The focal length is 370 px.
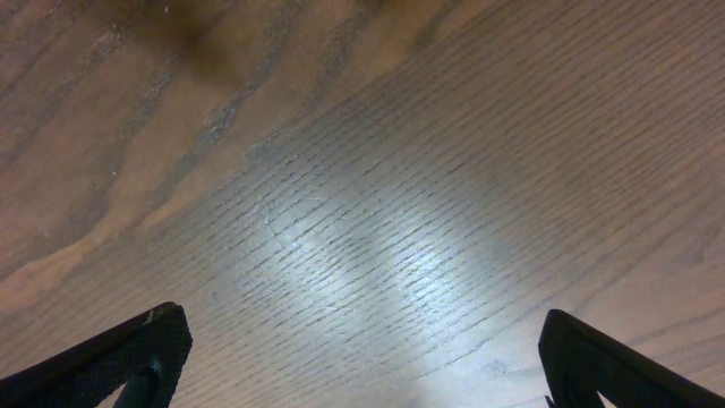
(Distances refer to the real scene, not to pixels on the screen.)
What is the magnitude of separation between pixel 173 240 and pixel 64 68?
8.0 cm

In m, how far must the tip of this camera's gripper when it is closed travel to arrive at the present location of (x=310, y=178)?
0.084

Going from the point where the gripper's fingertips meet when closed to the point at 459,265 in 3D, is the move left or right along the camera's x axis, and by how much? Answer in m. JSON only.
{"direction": "right", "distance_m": 0.052}

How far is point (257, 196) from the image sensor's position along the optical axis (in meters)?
0.164

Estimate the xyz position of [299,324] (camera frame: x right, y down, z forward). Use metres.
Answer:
(-0.032, 0.066, 0.199)

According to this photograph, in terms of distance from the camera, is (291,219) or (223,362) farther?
(223,362)

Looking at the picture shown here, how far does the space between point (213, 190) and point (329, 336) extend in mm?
102

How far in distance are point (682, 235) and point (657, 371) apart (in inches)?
7.11

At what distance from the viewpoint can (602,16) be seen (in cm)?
14.3

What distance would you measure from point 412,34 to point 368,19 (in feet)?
0.058

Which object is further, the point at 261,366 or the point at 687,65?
the point at 261,366

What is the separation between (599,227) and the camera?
18.8 cm

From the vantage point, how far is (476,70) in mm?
148

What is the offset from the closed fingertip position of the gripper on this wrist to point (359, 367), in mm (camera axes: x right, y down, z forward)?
(1, 64, 123)

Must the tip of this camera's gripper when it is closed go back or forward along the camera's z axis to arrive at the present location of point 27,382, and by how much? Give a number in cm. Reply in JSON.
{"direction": "back", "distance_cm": 3.7}

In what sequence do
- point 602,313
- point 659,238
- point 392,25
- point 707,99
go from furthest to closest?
point 602,313 > point 659,238 > point 707,99 > point 392,25

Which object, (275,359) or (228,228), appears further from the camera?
(275,359)

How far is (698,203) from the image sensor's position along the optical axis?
0.187 metres

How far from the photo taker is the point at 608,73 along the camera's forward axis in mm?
153

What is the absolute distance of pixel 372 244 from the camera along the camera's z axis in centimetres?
18.0

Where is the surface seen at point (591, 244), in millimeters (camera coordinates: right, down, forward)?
(123, 22, 193)

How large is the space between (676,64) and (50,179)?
0.268 m

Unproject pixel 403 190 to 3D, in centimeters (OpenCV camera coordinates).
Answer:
(2.0, -0.5, 16.9)

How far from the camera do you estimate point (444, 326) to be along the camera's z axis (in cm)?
20.9

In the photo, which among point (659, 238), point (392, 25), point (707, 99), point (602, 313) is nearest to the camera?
point (392, 25)

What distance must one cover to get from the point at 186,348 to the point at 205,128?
0.088 metres

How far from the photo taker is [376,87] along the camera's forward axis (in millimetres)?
147
